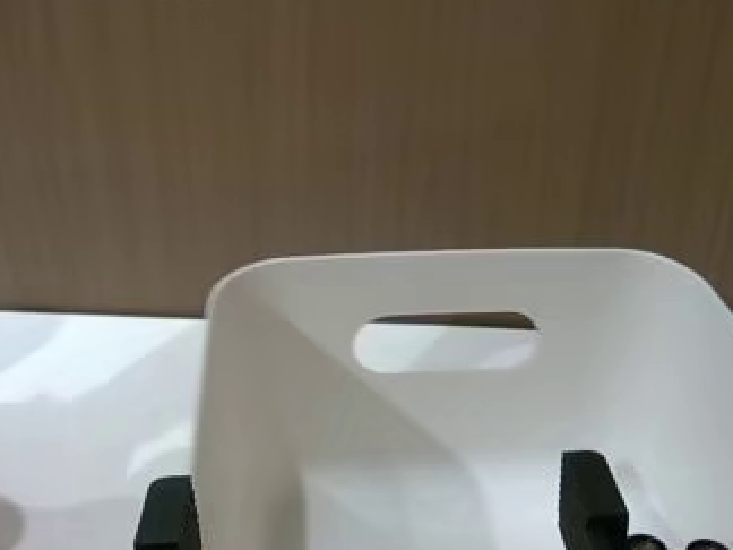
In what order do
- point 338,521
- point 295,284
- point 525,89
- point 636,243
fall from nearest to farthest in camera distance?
point 295,284
point 338,521
point 525,89
point 636,243

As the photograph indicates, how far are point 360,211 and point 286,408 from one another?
0.14 meters

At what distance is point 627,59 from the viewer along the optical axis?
1.399 feet

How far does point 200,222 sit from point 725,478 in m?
0.29

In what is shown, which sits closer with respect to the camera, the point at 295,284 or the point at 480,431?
the point at 295,284

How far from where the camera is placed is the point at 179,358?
0.49 m

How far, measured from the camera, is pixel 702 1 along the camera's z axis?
408mm

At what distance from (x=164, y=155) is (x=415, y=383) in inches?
7.29

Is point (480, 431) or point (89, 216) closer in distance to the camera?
point (480, 431)

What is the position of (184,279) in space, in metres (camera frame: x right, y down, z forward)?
(-0.104, 0.002, 0.513)

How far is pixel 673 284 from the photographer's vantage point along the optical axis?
35.6 cm

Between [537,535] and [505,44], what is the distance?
0.23 metres

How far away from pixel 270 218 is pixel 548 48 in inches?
6.77

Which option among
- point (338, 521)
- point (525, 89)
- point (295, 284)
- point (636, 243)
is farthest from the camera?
point (636, 243)

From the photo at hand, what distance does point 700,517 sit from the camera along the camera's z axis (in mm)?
350

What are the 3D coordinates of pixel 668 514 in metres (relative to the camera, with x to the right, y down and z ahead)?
(0.126, 0.099, 0.378)

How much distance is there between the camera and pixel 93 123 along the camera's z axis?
1.507 feet

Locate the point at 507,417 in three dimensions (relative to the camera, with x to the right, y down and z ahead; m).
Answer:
(0.063, 0.063, 0.403)

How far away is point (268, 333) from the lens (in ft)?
1.20

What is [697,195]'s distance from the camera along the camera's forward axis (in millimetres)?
466

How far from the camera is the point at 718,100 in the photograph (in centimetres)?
43.5

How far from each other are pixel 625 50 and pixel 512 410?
0.590 ft

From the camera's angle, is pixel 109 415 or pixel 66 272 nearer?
pixel 109 415
